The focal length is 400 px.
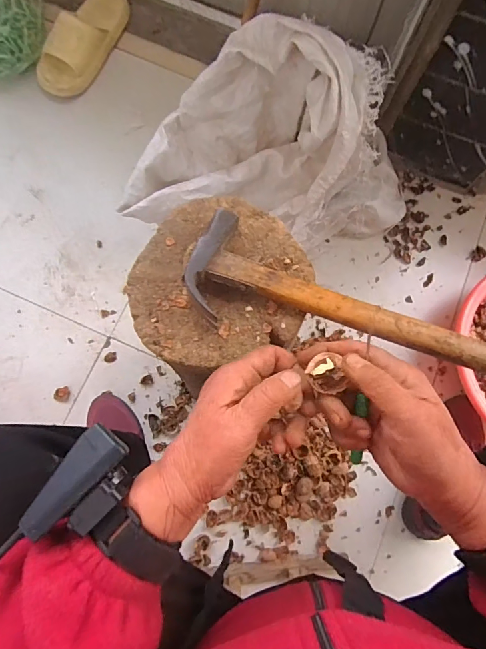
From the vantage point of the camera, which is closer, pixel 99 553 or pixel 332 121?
pixel 99 553

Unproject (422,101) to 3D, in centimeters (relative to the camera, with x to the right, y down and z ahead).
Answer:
(31.7, -39.4, 70.8)

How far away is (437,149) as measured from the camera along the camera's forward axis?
792 mm

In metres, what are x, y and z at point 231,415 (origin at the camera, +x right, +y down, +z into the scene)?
(-0.008, 0.058, 0.256)

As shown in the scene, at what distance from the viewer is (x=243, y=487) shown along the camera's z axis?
72.0 cm

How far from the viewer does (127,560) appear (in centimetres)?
24.5

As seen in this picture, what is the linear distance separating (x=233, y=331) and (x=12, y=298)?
634 millimetres

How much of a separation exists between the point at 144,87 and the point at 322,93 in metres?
0.583

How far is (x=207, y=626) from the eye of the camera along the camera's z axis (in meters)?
0.330

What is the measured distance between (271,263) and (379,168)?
0.559m

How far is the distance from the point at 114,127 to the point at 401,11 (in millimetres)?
605

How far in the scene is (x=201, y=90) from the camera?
0.569 meters

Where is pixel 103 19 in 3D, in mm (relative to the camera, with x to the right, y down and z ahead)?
(-312, -681, 903)

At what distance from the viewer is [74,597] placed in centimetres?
22.6

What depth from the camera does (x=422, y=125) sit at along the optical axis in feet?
2.465

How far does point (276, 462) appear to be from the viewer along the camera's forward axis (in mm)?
719

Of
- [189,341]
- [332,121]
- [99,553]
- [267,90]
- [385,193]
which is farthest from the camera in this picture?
[385,193]

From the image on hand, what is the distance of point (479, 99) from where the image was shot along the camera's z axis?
664 millimetres

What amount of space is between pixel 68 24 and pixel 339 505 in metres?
1.098

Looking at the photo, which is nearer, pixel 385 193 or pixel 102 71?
pixel 385 193

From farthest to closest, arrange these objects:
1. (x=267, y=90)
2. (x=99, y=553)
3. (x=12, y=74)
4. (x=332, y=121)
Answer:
(x=12, y=74)
(x=267, y=90)
(x=332, y=121)
(x=99, y=553)

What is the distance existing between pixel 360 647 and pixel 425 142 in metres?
0.838
